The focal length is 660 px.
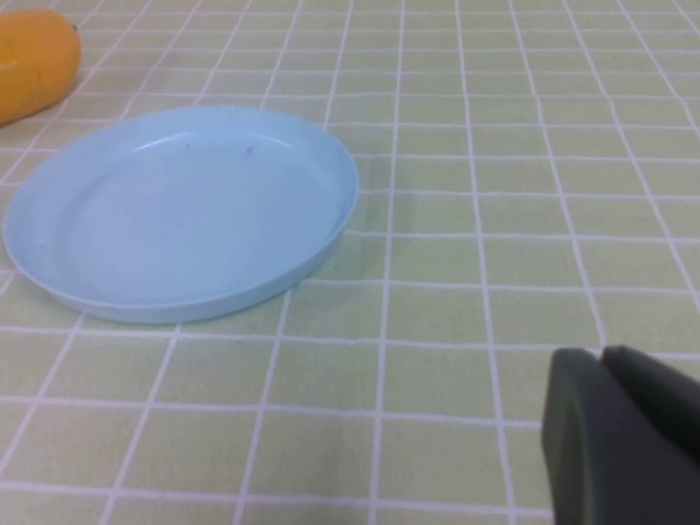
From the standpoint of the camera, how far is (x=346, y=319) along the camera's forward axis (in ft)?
1.074

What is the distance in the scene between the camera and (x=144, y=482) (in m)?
0.262

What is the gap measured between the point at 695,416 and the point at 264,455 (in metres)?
0.204

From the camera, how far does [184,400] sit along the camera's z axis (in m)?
0.293

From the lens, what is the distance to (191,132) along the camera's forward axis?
46.0cm

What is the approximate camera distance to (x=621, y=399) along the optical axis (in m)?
0.094

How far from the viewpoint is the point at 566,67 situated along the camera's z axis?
21.59 inches

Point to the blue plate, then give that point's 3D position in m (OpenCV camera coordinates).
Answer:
(187,209), at (-0.096, -0.041, 0.400)

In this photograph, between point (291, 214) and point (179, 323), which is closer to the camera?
point (179, 323)

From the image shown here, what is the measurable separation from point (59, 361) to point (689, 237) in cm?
33.4

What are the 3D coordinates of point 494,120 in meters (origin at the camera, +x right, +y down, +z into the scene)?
(0.106, -0.113, 0.482)

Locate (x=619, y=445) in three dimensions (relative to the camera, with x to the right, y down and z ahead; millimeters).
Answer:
(33, 21, 82)

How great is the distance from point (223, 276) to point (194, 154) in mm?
133

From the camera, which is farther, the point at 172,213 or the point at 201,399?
the point at 172,213

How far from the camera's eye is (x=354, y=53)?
0.590 m

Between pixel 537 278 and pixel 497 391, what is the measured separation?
82 mm

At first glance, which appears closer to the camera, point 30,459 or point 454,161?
point 30,459

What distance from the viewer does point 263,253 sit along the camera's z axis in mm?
365
